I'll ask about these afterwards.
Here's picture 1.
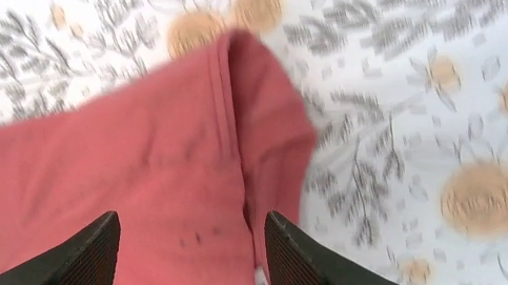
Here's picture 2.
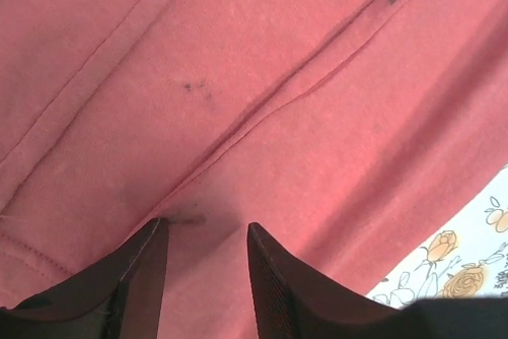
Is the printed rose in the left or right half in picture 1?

Right

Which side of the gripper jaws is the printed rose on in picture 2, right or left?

Right

